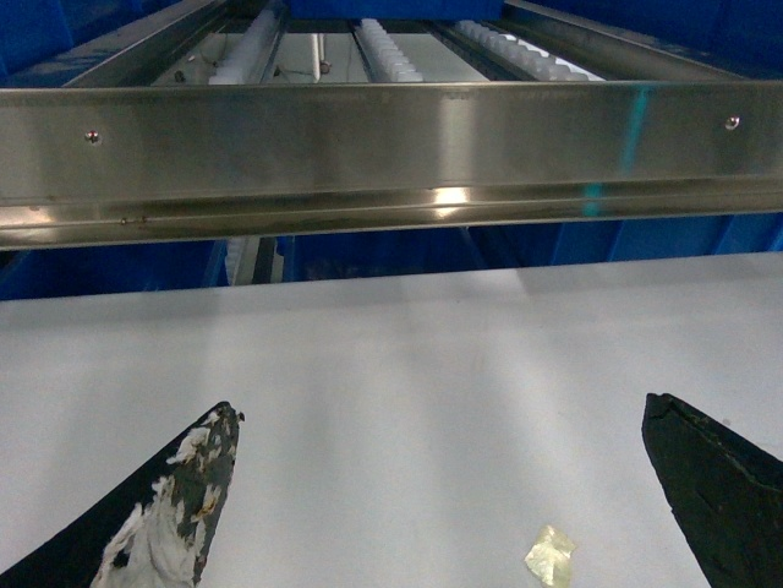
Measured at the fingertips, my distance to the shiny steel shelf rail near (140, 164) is 28.2 centimetres.
